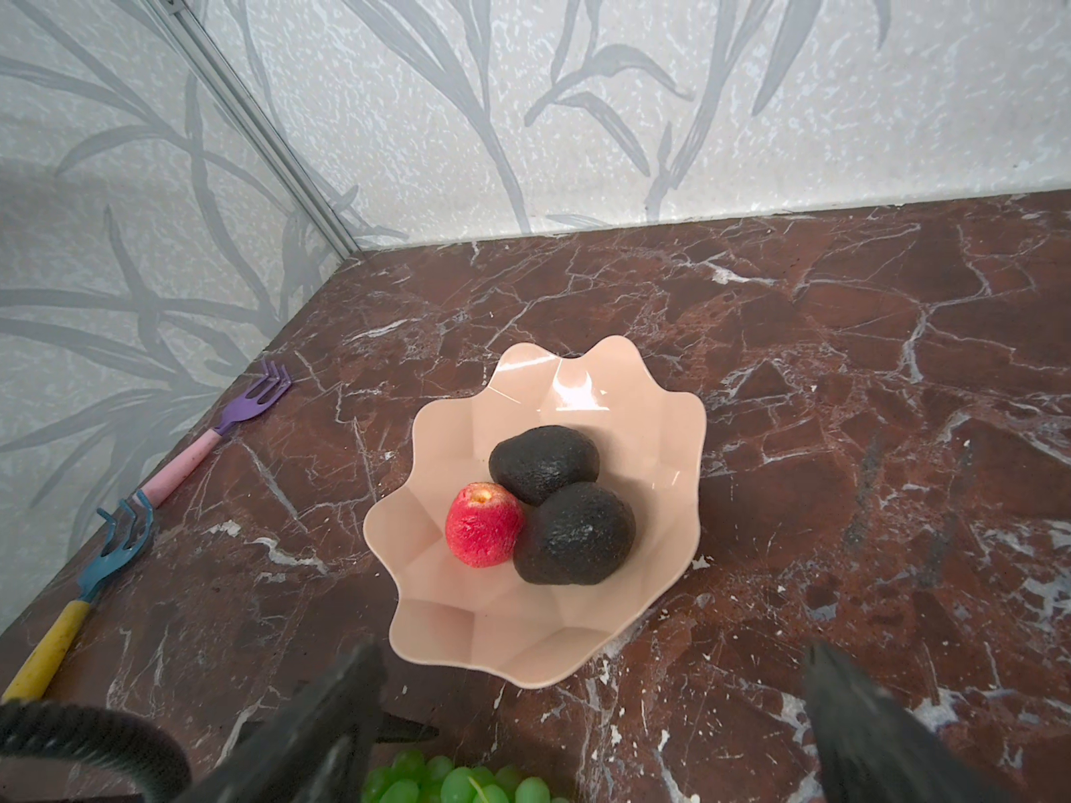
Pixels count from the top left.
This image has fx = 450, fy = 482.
(1) In a smallest-to-largest lineup, would putting the bowl seen at (503, 626) before the red fruit seen at (484, 516) be a mistake?
Options: no | yes
Solution: yes
(2) If the robot must push one through a tight opening, which is the riskier choice, the red fruit seen at (484, 516) or the bowl seen at (503, 626)?
Options: the red fruit | the bowl
Solution: the bowl
